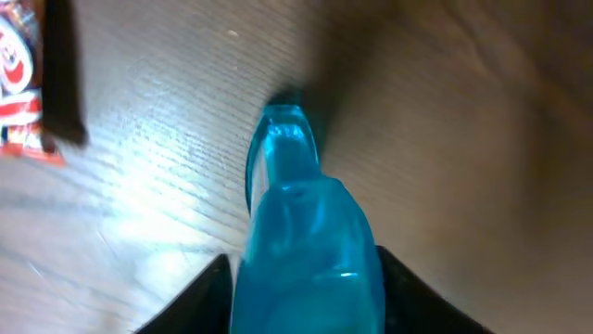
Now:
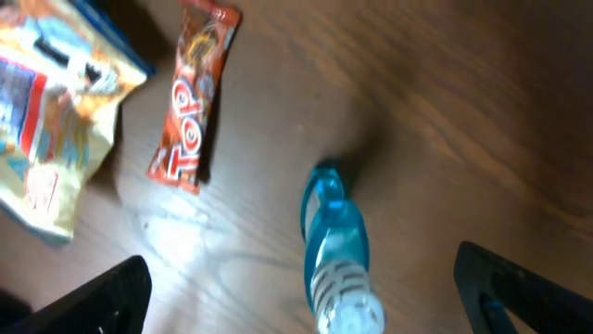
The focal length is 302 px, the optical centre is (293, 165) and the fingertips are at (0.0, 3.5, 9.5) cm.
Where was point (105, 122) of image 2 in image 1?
out of view
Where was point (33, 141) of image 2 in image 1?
out of view
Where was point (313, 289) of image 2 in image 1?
out of view
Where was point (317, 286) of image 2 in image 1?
out of view
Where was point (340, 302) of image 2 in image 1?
out of view
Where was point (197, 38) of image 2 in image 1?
out of view
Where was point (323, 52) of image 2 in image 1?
out of view
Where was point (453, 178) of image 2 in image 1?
[482, 109]
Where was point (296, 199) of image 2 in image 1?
[240, 155]
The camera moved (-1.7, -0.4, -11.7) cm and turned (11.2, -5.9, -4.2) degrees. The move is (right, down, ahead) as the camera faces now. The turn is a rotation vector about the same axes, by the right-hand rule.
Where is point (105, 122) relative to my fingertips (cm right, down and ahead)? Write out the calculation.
Match in image 1: out of view, so can't triangulate
Estimated depth ≈ 27.9 cm
Right of the camera ≈ -17.6 cm
Down from the camera ≈ -4.0 cm
Offset = (right, down, depth) - fingertips = (-17.6, -4.0, 27.9) - (0.0, 3.5, 9.5) = (-17.6, -7.5, 18.4) cm
Between the fingers? no
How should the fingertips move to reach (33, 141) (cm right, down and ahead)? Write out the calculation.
Match in image 1: out of view, so can't triangulate
Estimated depth ≈ 23.6 cm
Right of the camera ≈ -20.6 cm
Down from the camera ≈ -1.9 cm
Offset = (right, down, depth) - fingertips = (-20.6, -1.9, 23.6) - (0.0, 3.5, 9.5) = (-20.6, -5.4, 14.1) cm
Between the fingers? no
